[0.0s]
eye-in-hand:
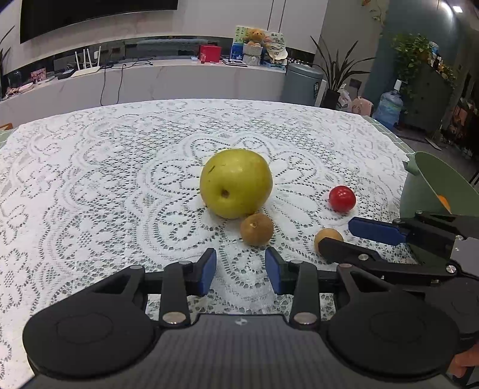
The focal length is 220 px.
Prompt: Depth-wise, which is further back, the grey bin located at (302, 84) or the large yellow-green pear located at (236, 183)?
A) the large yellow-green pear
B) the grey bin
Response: B

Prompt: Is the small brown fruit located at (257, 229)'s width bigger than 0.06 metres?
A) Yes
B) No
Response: B

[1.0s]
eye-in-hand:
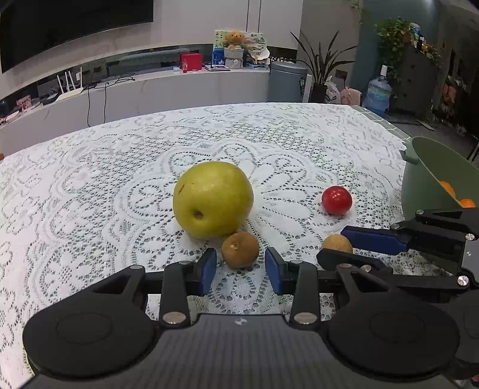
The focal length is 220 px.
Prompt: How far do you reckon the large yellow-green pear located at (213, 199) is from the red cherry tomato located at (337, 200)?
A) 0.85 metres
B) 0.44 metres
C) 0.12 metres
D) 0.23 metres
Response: C

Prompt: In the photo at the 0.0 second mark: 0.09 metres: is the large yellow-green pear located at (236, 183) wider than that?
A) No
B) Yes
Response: A

